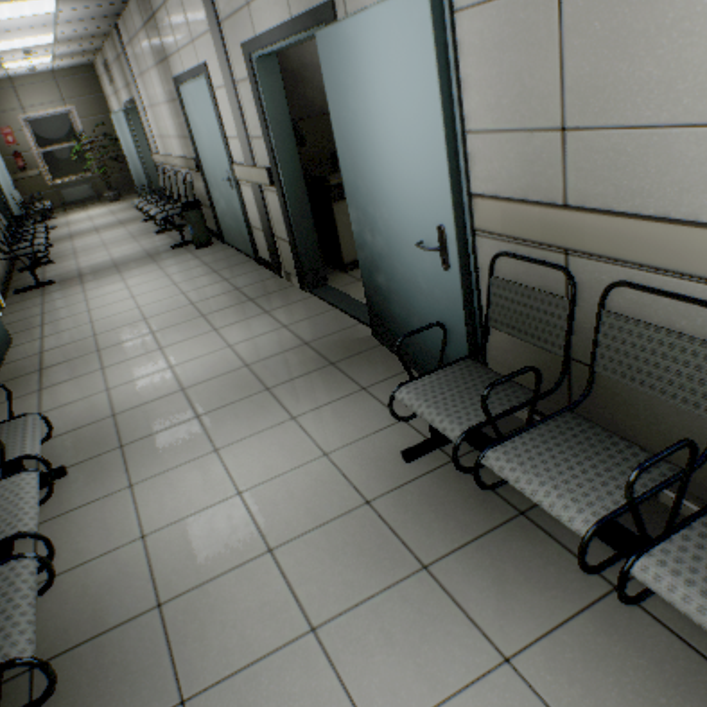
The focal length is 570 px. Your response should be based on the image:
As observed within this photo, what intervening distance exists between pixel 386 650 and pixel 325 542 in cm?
62

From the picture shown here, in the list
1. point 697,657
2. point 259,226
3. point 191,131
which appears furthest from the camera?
point 191,131

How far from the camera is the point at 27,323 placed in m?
6.58

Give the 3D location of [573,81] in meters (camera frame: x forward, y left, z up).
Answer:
(2.08, -0.79, 0.97)

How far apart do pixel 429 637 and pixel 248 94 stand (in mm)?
4824

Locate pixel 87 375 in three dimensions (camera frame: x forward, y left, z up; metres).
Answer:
(4.83, 2.23, -0.20)

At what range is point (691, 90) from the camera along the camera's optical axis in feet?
5.64

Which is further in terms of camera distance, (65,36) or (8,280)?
(65,36)

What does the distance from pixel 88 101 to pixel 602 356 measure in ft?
54.8

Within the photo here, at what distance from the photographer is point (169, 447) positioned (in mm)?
3519

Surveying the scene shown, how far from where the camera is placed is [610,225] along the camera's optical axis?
2085 mm

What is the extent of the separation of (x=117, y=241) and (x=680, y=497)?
10216mm

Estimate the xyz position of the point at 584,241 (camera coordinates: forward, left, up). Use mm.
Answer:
(2225, -893, 429)

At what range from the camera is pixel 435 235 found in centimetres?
287

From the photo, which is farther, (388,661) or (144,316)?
(144,316)

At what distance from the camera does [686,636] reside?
182 cm

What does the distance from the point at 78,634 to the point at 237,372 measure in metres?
2.25

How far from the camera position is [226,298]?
6.02m

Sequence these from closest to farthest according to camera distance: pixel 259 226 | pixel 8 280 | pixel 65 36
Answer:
1. pixel 259 226
2. pixel 8 280
3. pixel 65 36

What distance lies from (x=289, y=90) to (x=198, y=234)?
10.3ft

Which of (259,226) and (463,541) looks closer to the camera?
(463,541)

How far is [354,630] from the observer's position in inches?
82.0

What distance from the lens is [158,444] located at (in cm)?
358
